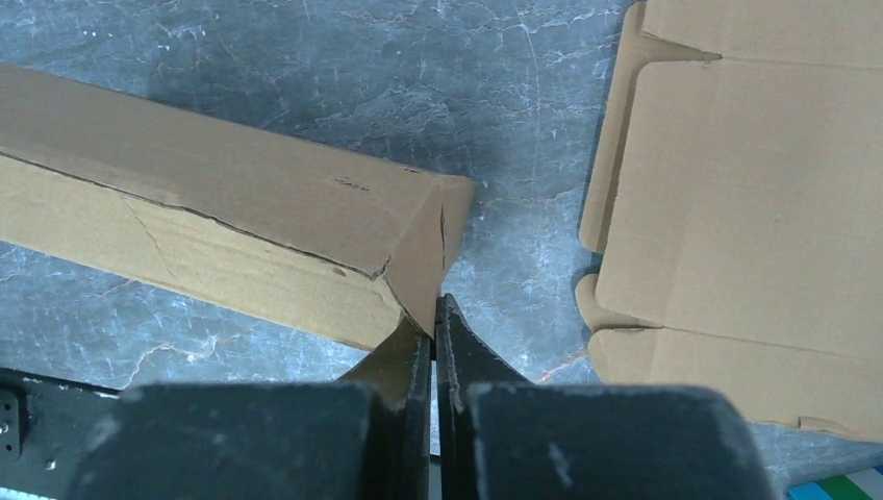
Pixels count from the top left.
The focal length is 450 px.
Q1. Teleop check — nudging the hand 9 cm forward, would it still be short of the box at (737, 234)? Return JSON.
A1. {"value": true}

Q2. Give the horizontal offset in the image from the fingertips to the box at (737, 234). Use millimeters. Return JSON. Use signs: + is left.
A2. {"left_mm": -200}

